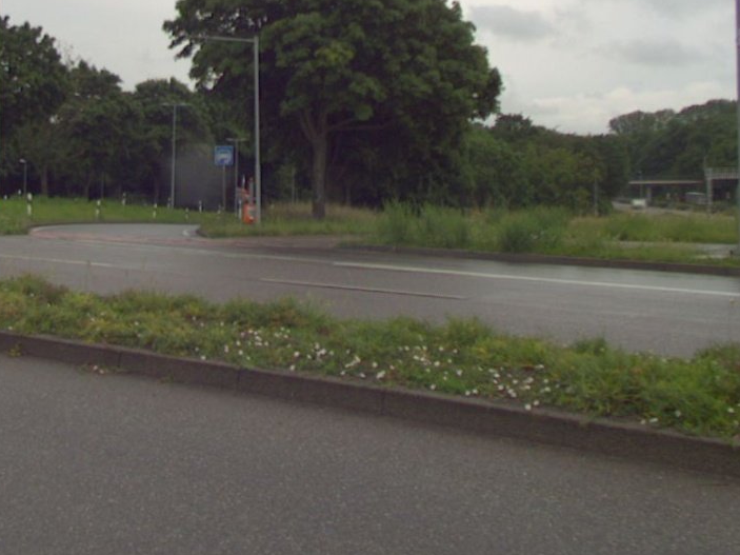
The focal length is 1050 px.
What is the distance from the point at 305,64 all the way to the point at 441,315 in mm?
30218

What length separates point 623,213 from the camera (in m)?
31.0

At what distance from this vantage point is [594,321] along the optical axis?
10.6 m

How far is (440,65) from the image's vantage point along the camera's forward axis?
4173cm

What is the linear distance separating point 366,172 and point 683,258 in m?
50.9

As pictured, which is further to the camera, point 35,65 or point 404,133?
point 35,65

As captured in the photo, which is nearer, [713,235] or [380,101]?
[713,235]

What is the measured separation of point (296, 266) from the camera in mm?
17039

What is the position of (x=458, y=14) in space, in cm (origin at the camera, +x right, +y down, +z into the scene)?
(333, -968, 4025)

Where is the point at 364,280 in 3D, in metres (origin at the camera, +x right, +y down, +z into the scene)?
(-0.10, 0.03, 14.54)

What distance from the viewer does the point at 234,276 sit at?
47.9ft

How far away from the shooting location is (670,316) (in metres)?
11.1

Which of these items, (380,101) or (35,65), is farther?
(35,65)

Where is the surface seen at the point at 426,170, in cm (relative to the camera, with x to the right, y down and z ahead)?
(252, -473, 4849)

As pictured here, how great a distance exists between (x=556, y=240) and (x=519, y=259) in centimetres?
79

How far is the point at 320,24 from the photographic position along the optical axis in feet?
119

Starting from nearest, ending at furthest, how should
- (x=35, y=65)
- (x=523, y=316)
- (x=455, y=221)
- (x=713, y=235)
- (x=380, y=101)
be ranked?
(x=523, y=316) → (x=455, y=221) → (x=713, y=235) → (x=380, y=101) → (x=35, y=65)

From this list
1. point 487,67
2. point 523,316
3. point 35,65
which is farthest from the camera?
point 35,65

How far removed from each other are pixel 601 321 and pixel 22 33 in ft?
233

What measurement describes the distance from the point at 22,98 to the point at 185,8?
35686mm

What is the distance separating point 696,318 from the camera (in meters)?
10.8

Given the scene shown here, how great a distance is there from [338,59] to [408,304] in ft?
81.4

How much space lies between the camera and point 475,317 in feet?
34.7
